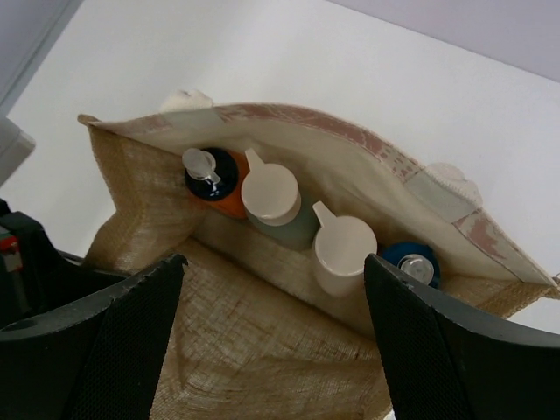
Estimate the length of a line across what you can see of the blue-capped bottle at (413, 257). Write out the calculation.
Actual size ≈ 4.6 cm
Opposite edges: (393, 244), (440, 275)
Apparent size = √((440 - 393)² + (275 - 244)²) = 56 px
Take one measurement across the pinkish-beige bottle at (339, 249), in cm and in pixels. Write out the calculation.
Actual size ≈ 5.1 cm
Opposite edges: (311, 249), (376, 250)
Apparent size = √((376 - 311)² + (250 - 249)²) = 65 px
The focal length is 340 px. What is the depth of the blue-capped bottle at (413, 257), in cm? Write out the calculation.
Distance from the camera = focal length · actual size / apparent size = 340 · 4.6 / 56 = 27.9 cm
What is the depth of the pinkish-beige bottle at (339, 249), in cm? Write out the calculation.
Distance from the camera = focal length · actual size / apparent size = 340 · 5.1 / 65 = 26.7 cm
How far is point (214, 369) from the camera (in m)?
0.35
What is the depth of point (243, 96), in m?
0.51
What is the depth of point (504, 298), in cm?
20.3
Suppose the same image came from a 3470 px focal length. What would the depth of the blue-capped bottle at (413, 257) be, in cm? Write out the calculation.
Distance from the camera = focal length · actual size / apparent size = 3470 · 4.6 / 56 = 285.0 cm
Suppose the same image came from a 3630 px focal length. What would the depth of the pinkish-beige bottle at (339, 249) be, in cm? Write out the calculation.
Distance from the camera = focal length · actual size / apparent size = 3630 · 5.1 / 65 = 284.8 cm
